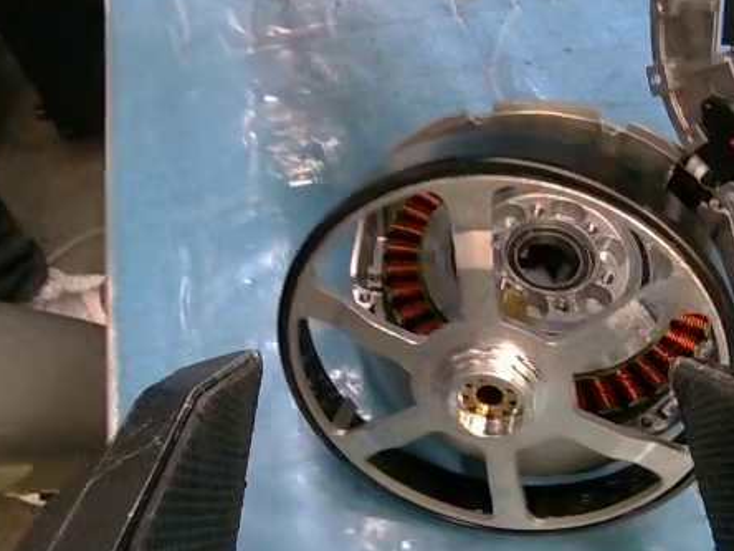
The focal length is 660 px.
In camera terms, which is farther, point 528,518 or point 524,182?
point 528,518

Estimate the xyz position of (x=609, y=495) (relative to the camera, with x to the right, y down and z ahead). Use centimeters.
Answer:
(4.8, 4.4, 12.7)

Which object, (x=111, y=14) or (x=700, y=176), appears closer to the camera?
(x=700, y=176)

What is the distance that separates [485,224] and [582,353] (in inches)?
1.24

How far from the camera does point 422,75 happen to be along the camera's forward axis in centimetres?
23.1

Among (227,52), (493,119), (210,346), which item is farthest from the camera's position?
(227,52)

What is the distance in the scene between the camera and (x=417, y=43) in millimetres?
241

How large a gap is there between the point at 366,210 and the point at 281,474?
6.5cm

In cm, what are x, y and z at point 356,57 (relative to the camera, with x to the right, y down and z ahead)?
(-0.4, -7.7, 23.6)

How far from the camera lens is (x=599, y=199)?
0.10 metres

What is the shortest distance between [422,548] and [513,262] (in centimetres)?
6.3

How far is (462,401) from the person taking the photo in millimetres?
121

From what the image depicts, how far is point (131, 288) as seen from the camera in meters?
0.18

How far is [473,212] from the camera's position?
0.335 feet

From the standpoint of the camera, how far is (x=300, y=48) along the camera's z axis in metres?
0.24

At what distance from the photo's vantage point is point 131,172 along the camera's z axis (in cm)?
20.6

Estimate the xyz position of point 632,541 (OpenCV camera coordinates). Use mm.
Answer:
(56, 56, 132)

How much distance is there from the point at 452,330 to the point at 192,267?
9.0cm

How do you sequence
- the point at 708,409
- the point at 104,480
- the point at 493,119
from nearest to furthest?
the point at 104,480, the point at 708,409, the point at 493,119

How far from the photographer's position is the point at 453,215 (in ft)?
0.34

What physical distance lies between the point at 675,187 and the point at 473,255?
0.203ft

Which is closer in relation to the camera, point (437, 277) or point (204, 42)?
point (437, 277)

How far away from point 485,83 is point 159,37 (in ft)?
0.39
